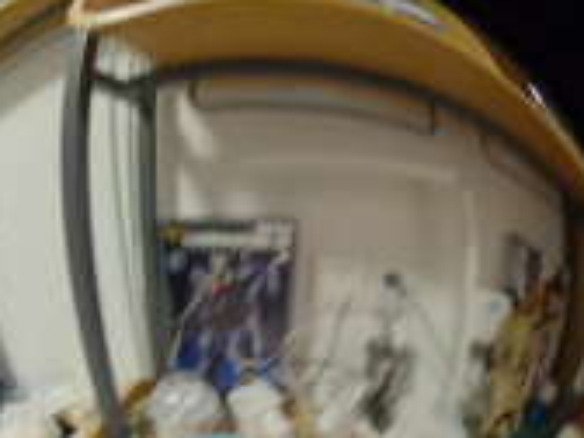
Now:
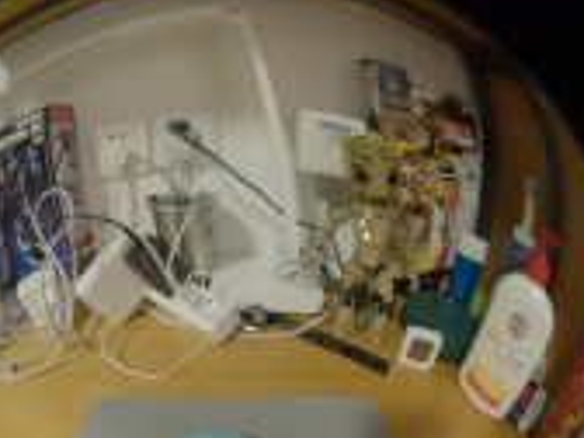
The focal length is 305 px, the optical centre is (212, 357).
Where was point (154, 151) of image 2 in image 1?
[367, 294]
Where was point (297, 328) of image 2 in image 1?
out of view
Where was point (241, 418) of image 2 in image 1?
out of view
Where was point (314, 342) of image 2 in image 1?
out of view
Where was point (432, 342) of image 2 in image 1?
out of view
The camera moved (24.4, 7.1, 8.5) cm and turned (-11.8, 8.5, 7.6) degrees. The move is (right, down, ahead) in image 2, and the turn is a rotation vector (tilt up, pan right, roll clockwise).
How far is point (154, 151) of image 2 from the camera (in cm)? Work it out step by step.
Match in image 1: (367, 294)
Lens distortion: too large to triangulate
Depth ~ 34.6 cm
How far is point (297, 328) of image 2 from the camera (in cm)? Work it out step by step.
Match in image 1: out of view, so can't triangulate
Depth ~ 33.5 cm
